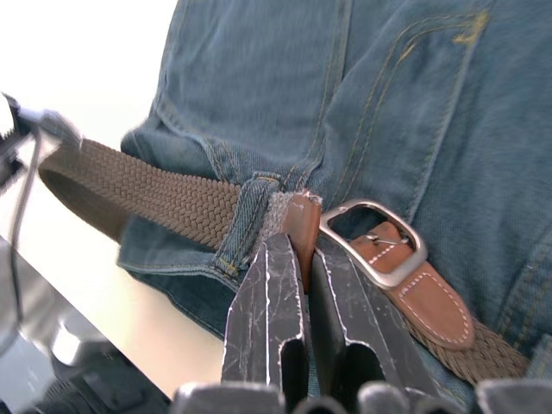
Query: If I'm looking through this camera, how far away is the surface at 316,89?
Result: About 7.7 inches
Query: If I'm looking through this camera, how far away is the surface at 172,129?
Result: About 9.3 inches
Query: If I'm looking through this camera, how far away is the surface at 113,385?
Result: About 10.7 inches
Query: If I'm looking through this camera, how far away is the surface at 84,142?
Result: About 7.9 inches
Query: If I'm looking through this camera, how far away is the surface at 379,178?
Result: About 6.2 inches
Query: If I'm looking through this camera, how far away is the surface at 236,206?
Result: About 5.4 inches
